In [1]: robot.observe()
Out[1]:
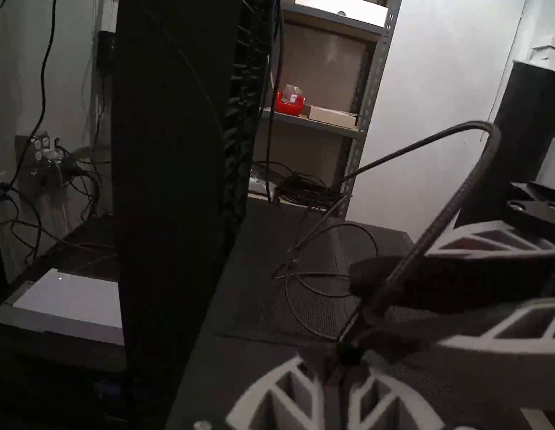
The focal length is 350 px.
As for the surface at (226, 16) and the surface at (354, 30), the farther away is the surface at (354, 30).
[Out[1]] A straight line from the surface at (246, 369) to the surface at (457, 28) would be 1777 millimeters long.
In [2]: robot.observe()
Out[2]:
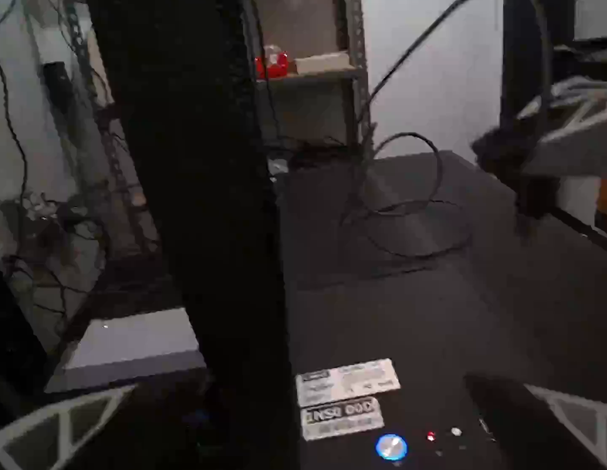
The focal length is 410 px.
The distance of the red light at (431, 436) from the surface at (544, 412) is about 177 millimeters.
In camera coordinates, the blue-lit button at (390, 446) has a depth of 227 millimeters.
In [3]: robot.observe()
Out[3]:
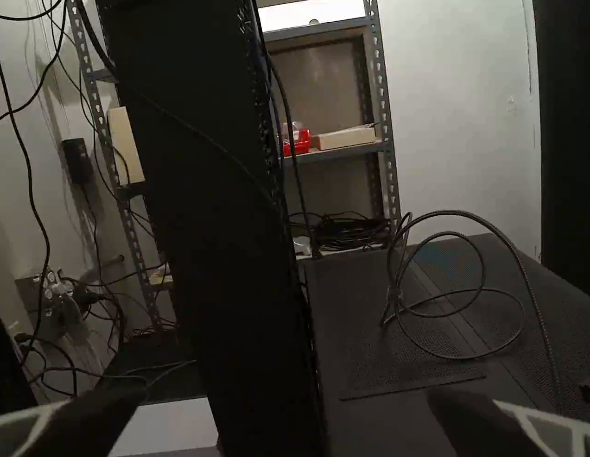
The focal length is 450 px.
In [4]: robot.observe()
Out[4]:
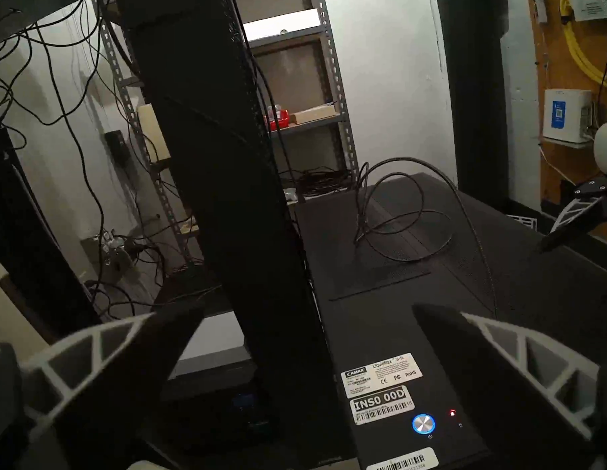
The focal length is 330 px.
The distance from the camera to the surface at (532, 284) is 341 millimeters.
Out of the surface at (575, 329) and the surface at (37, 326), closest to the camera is the surface at (575, 329).
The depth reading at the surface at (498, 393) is 68 millimeters.
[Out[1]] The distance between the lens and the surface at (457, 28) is 1501 millimeters.
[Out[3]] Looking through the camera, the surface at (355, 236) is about 1661 millimeters away.
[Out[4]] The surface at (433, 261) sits 434 millimeters from the camera.
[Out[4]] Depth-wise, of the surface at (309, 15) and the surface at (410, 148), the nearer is the surface at (309, 15).
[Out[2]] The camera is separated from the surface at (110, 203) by 1808 millimeters.
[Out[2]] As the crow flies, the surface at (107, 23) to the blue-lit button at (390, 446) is 482 millimeters.
